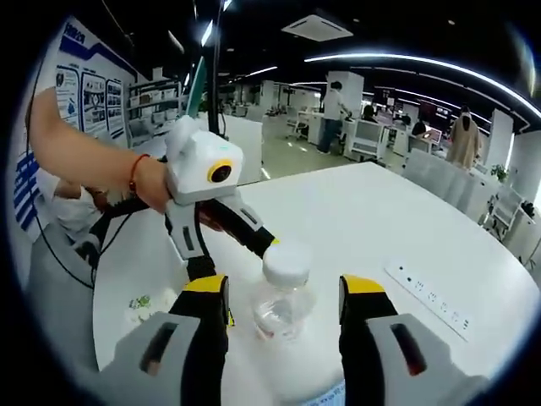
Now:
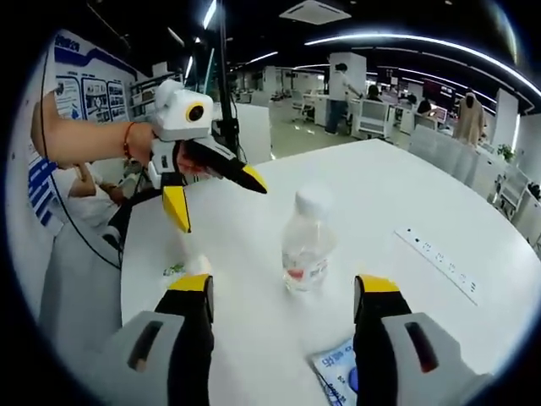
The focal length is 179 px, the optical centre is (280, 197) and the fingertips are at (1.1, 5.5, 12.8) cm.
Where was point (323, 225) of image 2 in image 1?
[300, 291]
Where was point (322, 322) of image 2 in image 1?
[299, 373]
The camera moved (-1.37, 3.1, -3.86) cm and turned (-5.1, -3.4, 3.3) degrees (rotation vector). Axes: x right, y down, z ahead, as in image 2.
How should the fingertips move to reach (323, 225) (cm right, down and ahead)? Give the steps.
Same point in image 1: (300, 291)
Lens distortion: too large to triangulate
Depth by eye: about 15.9 cm
Right of the camera = (x - centre x) * depth / focal length = (323 - 280) * 15.9 / 179 = 3.8 cm
Down from the camera = (y - centre y) * depth / focal length = (225 - 197) * 15.9 / 179 = 2.5 cm
From the fingertips = (right, down, depth) - fingertips = (3.8, 2.5, 15.9) - (1.1, 5.5, 12.8) = (2.7, -3.0, 3.1) cm
Would the fingertips close on that exact spot? no
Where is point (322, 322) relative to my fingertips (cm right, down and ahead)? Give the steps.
Same point in image 1: (299, 373)
Lens distortion: too large to triangulate
Depth by eye: about 19.9 cm
Right of the camera: about 5.9 cm
Down from the camera: about 17.5 cm
From the fingertips = (right, down, depth) - fingertips = (5.9, 17.5, 19.9) - (1.1, 5.5, 12.8) = (4.8, 12.0, 7.1) cm
Would the fingertips close on that exact spot? no
